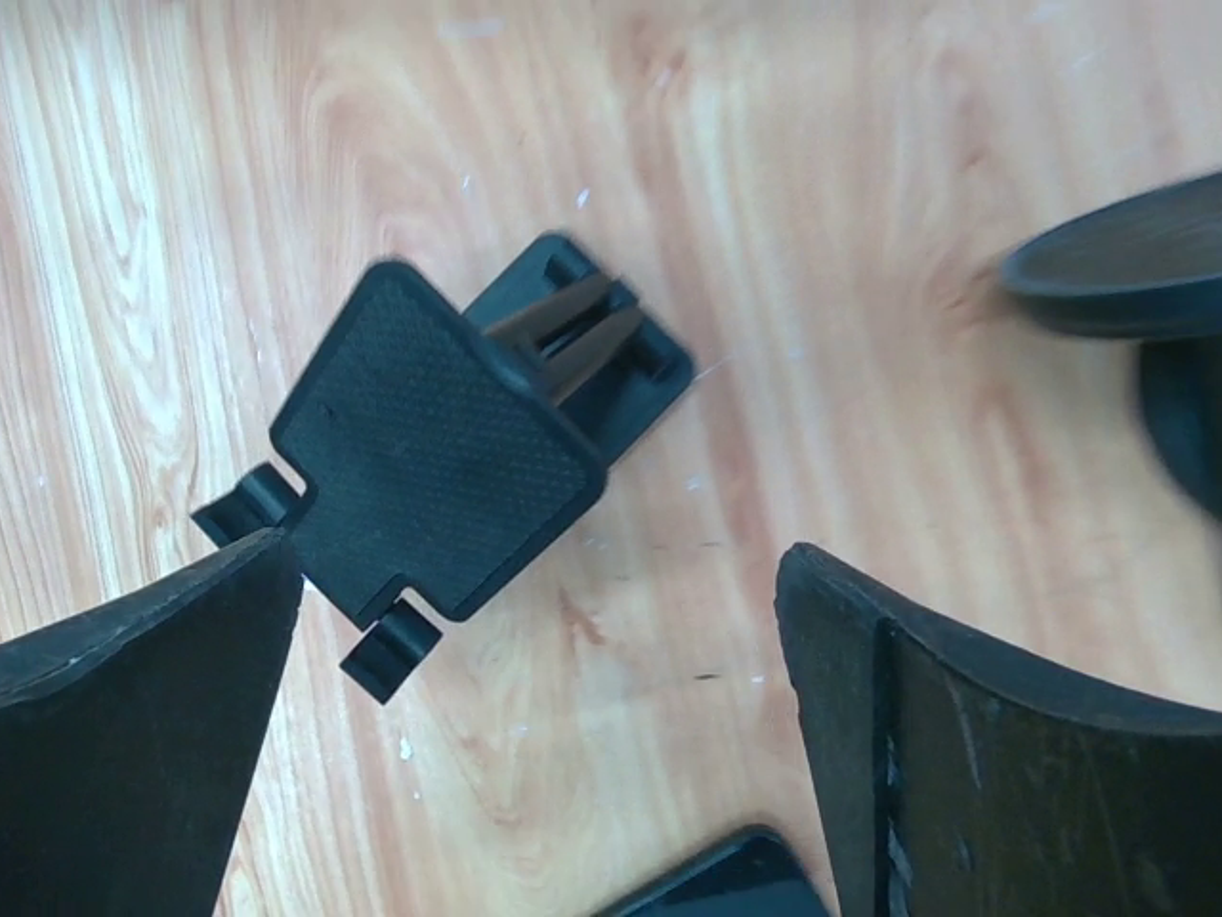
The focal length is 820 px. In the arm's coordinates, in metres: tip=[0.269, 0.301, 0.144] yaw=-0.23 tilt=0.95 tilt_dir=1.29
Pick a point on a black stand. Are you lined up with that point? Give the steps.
Black stand: at (459, 419)
Spot straight below the gripper: (531, 546)
Error right in the image ~ -0.015 m
Error up in the image ~ 0.027 m
Image right, in the arm's axes = (cos(yaw), sin(yaw)) = (cos(-0.23), sin(-0.23)) = (0.974, -0.228)
Image up, in the arm's axes = (-sin(yaw), cos(yaw)) = (0.228, 0.974)
Move = error right * image right + error up * image up = -0.015 * (0.974, -0.228) + 0.027 * (0.228, 0.974) = (-0.008, 0.030) m
Goal = tip + move = (0.269, 0.301) + (-0.008, 0.030) = (0.261, 0.331) m
Distance to move = sqrt((-0.008)**2 + 0.030**2) = 0.031 m
Lined up (within 0.02 m)? 0.031 >= 0.02, so no
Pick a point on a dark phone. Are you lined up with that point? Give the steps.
Dark phone: at (739, 879)
Spot straight below the gripper: (531, 546)
Error right in the image ~ 0.068 m
Error up in the image ~ -0.111 m
Image right, in the arm's axes = (cos(yaw), sin(yaw)) = (cos(-0.23), sin(-0.23)) = (0.974, -0.228)
Image up, in the arm's axes = (-sin(yaw), cos(yaw)) = (0.228, 0.974)
Move = error right * image right + error up * image up = 0.068 * (0.974, -0.228) + (-0.111) * (0.228, 0.974) = (0.041, -0.124) m
Goal = tip + move = (0.269, 0.301) + (0.041, -0.124) = (0.310, 0.177) m
Distance to move = sqrt(0.041**2 + (-0.124)**2) = 0.131 m
Lined up (within 0.02 m)? 0.131 >= 0.02, so no
